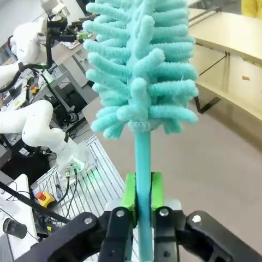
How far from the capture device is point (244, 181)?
505mm

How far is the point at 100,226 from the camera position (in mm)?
92

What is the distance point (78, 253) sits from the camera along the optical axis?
85mm

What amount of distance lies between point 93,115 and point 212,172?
692mm

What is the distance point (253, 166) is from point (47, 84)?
83.90 inches

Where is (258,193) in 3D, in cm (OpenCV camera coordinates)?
(36.4, 17.7, 46.4)

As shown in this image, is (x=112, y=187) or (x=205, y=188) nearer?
(x=205, y=188)

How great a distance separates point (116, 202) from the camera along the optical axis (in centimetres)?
11.2

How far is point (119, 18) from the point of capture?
104 mm

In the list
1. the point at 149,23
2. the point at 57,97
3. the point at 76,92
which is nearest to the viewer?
the point at 149,23

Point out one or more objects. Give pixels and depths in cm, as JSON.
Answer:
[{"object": "fluffy teal duster", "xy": [143, 71], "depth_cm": 9.8}]

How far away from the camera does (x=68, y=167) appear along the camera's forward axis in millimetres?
978

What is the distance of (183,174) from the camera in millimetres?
617

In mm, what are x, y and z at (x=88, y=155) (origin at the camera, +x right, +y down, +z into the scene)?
(-233, 131, 1048)

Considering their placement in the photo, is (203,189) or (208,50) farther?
(208,50)

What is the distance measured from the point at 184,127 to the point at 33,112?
662 millimetres

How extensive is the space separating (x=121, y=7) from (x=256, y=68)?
0.626 m

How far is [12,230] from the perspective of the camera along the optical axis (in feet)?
2.371
